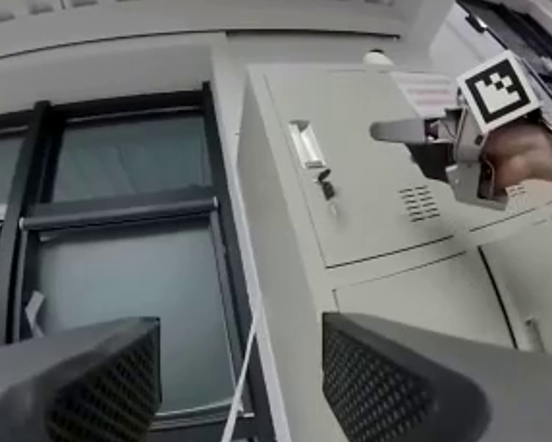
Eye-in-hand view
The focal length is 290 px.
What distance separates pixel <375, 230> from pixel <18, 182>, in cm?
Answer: The actual distance between pixel <375, 230> and pixel <18, 182> is close to 142.6 cm.
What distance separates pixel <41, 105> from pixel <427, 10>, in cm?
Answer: The actual distance between pixel <41, 105> and pixel <427, 10> is close to 226.3 cm.
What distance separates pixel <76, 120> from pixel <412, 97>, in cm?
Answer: The actual distance between pixel <76, 120> and pixel <412, 97> is close to 167.7 cm.
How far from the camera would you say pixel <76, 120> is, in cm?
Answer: The depth of pixel <76, 120> is 137.3 cm.
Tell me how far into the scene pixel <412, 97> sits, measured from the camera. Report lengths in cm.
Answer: Measured from the camera, pixel <412, 97> is 61.9 cm away.
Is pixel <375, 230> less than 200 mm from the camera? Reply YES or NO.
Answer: NO
